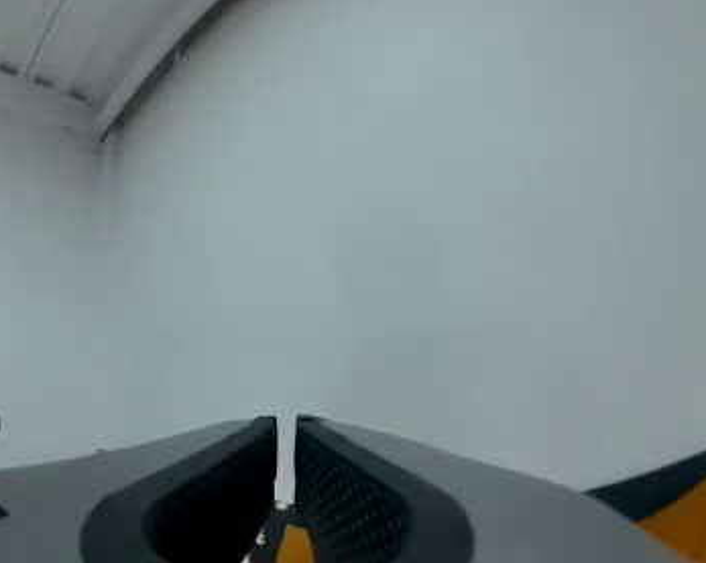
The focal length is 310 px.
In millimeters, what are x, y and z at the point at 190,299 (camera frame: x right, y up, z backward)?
(-607, -76, -1051)

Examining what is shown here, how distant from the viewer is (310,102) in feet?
2.951

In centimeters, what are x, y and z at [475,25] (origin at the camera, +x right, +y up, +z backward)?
(36.5, 67.9, -68.2)

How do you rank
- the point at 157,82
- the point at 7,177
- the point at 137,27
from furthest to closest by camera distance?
the point at 157,82 → the point at 137,27 → the point at 7,177

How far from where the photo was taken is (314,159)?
87.3cm

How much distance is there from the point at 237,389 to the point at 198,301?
1.167 ft

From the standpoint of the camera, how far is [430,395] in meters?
0.682

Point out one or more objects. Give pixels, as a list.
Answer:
- hairline slit [289, 435]

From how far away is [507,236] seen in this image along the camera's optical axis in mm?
644

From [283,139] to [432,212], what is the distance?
551 mm

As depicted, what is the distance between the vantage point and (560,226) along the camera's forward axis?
1.959 feet

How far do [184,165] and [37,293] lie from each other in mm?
999

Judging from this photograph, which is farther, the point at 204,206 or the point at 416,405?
the point at 204,206

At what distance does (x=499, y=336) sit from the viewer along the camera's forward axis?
0.635m

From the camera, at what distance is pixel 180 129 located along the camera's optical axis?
3.960ft

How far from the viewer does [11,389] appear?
0.801 m

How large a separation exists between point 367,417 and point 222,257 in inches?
27.40

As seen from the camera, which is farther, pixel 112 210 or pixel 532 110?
pixel 112 210
